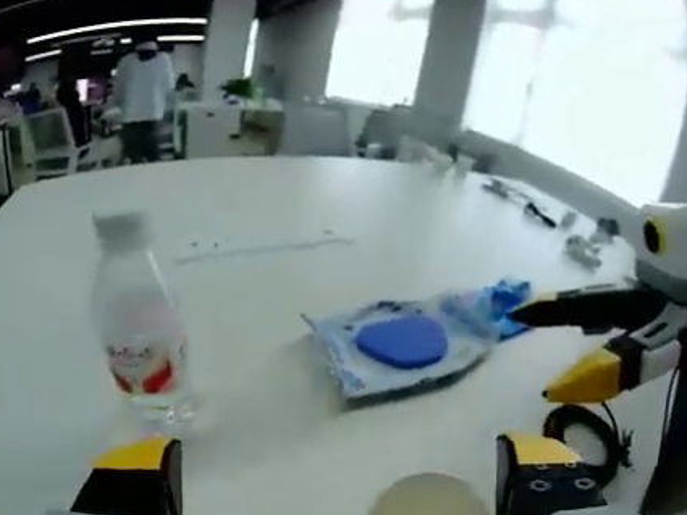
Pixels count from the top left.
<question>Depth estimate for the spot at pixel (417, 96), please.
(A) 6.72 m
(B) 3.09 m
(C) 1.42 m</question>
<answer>B</answer>
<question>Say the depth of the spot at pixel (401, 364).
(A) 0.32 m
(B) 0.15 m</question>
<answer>A</answer>
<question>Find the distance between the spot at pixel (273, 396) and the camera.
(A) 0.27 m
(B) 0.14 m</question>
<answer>A</answer>
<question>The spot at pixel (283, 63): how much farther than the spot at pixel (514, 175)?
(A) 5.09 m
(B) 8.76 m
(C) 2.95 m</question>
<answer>C</answer>
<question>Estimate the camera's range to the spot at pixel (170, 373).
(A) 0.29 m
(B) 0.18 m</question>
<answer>B</answer>
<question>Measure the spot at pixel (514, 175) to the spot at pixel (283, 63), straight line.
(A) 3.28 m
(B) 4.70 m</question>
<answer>B</answer>
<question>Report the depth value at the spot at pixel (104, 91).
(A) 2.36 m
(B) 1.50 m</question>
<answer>A</answer>
